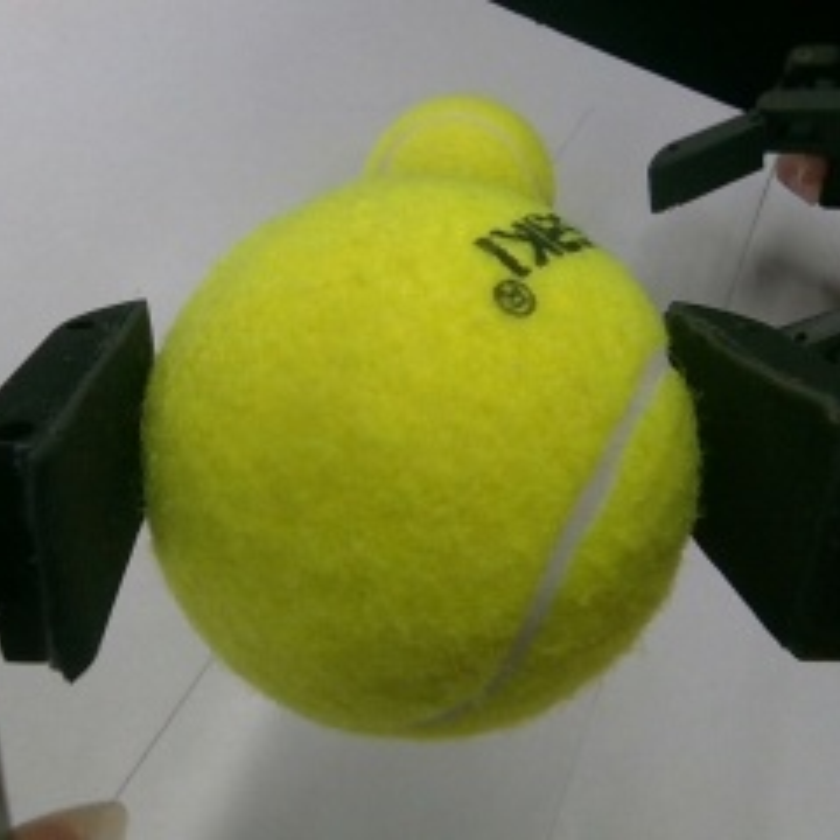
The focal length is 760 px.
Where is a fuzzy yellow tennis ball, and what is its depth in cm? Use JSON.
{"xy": [421, 432], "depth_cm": 7.6}
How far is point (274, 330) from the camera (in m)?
0.082
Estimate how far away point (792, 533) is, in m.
0.081
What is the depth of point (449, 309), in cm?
7.9
